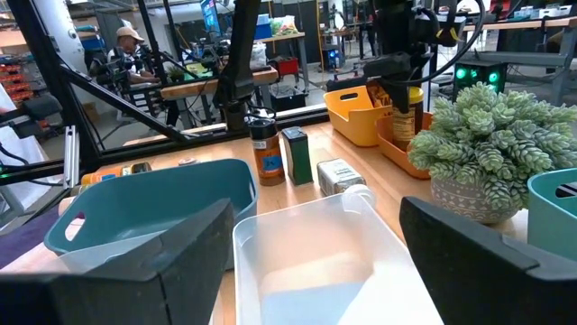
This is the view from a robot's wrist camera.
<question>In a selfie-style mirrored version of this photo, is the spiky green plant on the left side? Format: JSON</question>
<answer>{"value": "yes"}</answer>
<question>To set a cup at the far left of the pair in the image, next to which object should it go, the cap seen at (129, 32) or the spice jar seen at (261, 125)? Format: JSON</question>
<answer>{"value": "the cap"}</answer>
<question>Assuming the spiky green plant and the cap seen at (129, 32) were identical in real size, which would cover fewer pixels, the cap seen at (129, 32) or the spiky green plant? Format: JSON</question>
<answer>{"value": "the cap"}</answer>
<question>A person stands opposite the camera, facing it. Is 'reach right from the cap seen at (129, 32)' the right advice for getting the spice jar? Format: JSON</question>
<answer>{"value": "no"}</answer>
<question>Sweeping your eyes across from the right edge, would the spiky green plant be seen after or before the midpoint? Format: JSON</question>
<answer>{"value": "before"}</answer>
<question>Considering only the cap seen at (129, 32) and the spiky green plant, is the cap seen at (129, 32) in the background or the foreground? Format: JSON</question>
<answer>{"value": "the background"}</answer>
